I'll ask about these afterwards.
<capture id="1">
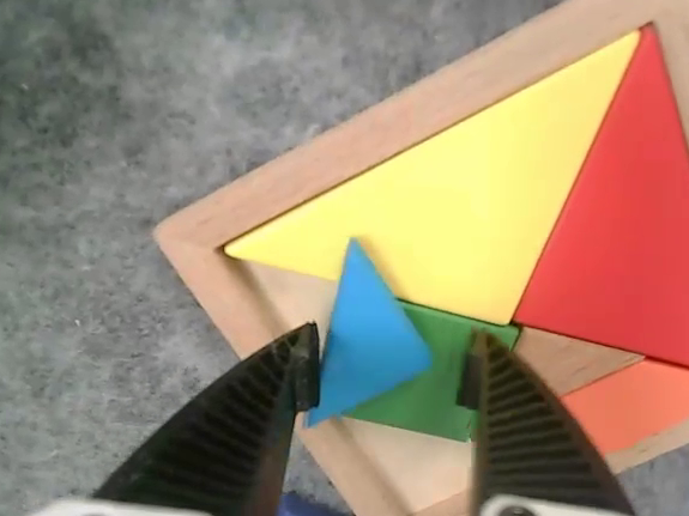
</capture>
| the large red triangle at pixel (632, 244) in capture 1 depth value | 4.9 inches. |
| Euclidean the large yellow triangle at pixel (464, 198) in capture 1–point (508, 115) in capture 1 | 0.8 inches. |
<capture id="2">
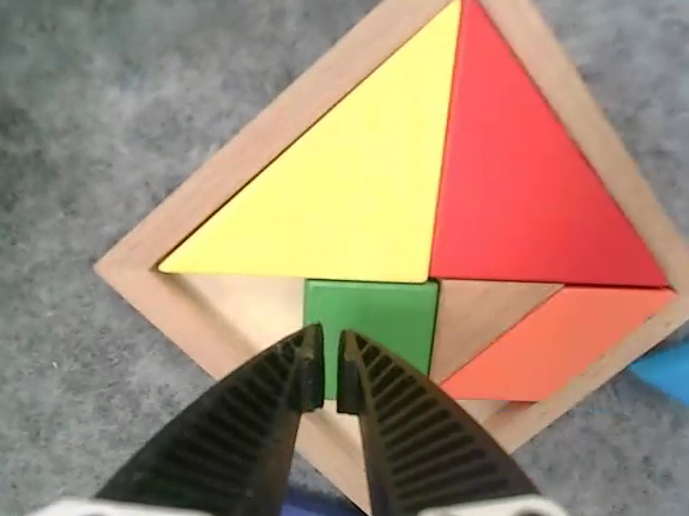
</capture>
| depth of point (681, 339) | 6.5 inches. |
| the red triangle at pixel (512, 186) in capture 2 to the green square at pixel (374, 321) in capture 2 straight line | 1.9 inches. |
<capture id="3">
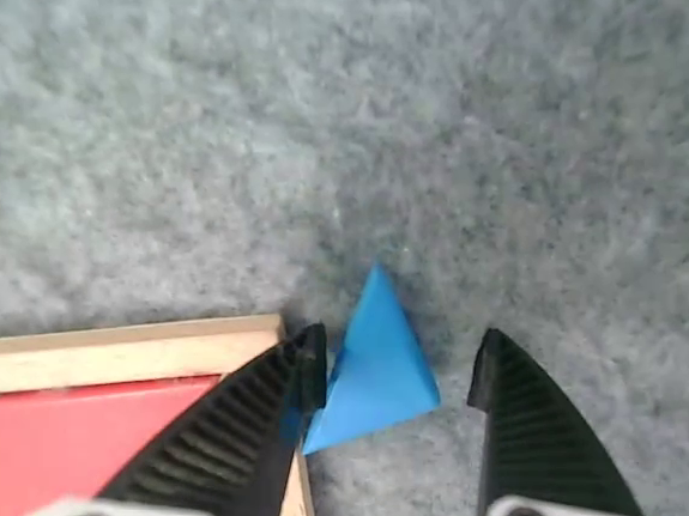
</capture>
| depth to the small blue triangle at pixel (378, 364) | 4.6 inches. |
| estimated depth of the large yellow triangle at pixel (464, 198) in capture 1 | 4.6 inches. |
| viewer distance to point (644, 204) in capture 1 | 4.7 inches. |
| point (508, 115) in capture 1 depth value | 4.4 inches. |
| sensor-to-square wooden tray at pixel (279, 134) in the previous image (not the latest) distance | 5.1 inches. |
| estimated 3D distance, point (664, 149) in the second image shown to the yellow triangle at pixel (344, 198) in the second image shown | 3.6 inches. |
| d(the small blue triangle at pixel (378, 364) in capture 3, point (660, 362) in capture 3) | 2.5 inches. |
